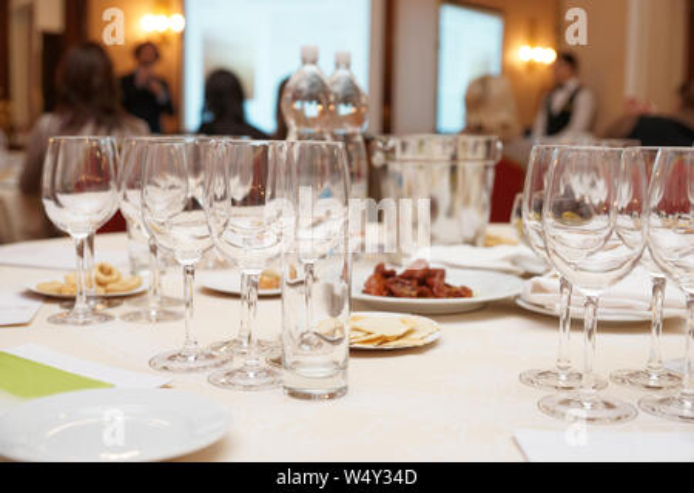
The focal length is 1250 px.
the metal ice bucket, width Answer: Just about 0.6 feet.
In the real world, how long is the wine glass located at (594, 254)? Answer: My estimate is 0.7 feet.
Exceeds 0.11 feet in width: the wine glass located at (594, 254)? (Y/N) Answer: Y
